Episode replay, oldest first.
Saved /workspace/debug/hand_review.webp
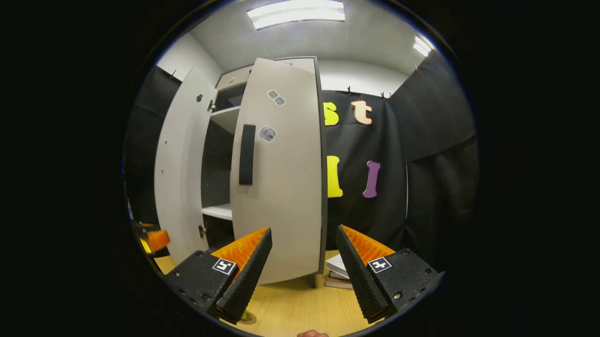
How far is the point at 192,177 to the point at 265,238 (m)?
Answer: It comes to 0.561 metres.
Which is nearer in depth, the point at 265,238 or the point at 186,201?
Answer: The point at 265,238 is closer.
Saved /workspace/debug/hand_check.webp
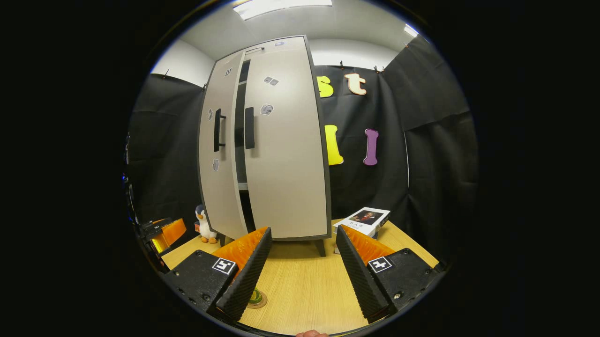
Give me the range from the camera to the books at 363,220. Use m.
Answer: The books at 363,220 sits about 0.490 metres away.
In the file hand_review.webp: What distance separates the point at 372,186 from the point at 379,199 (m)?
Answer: Just about 0.123 metres.
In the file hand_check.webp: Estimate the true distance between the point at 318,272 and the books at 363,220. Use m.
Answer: Estimated: 0.282 metres.
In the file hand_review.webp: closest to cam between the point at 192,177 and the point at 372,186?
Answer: The point at 192,177 is the nearer one.
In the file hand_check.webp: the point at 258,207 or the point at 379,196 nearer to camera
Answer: The point at 258,207, it seems.
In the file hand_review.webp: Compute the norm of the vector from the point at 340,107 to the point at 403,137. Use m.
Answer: Looks like 0.540 metres.
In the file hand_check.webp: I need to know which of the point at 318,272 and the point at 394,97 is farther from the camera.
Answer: It would be the point at 394,97.
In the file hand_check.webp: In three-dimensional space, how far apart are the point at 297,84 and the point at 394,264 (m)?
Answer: 0.502 metres
